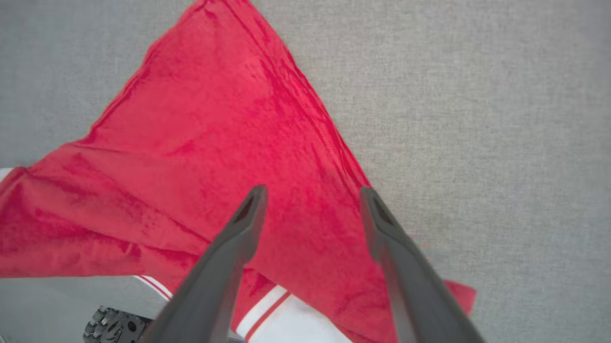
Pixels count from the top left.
Estimate the distance from the camera to pixel x=350, y=32. Answer in mm. No need to be exact.

about 179 mm

Give the depth of pixel x=173, y=186 relative to the camera. Answer in mm. No need to be exact.

about 190 mm

how far apart pixel x=304, y=200 and pixel x=378, y=145
Answer in mm. No need to be exact.

about 72 mm

camera to pixel x=378, y=145 distance pls
Answer in mm. No need to be exact.

about 178 mm

What is the direct line distance between pixel x=254, y=295 and pixel x=350, y=32? Answer in mm. No need to be exact.

about 213 mm

